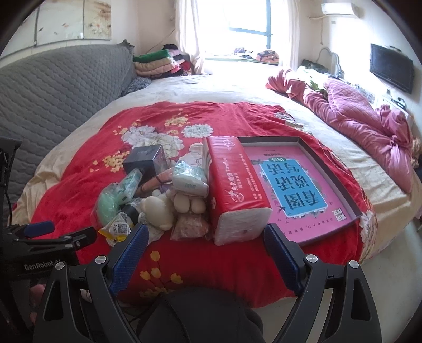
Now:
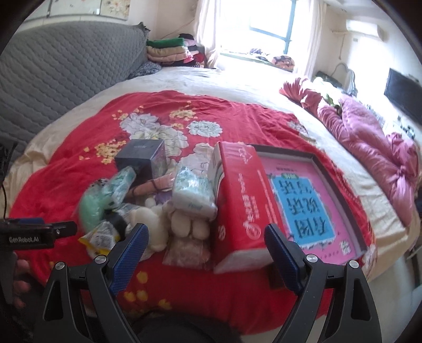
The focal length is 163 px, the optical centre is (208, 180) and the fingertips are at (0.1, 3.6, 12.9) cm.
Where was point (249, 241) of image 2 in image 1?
[235, 204]
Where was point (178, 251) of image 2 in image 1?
[182, 225]
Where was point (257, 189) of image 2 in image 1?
[239, 167]
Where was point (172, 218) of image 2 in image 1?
[175, 199]
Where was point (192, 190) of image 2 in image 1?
[186, 174]
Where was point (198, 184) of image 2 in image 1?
[191, 170]
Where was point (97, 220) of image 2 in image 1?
[114, 212]
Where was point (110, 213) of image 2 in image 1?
[124, 206]
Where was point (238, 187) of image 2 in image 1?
[223, 168]
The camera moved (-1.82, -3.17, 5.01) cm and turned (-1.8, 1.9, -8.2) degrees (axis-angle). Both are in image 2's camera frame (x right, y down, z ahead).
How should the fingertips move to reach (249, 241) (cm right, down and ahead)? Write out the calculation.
In image 1: (235, 204)
Lens distortion: too large to triangulate
Estimated depth ~ 14.6 cm
Right of the camera ~ 4.0 cm
Down from the camera ~ 5.8 cm
Offset = (right, down, depth) - fingertips = (4.0, 5.8, 14.6) - (0.1, 3.6, 12.9) = (3.9, 2.2, 1.7) cm
Is that point where the fingertips would close? no
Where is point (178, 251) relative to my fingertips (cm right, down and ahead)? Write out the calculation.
In image 1: (182, 225)
Lens distortion: too large to triangulate
Estimated depth ~ 17.8 cm
Right of the camera ~ -3.5 cm
Down from the camera ~ 8.4 cm
Offset = (right, down, depth) - fingertips = (-3.5, 8.4, 17.8) - (0.1, 3.6, 12.9) = (-3.6, 4.8, 4.9) cm
Is that point where the fingertips would close? no
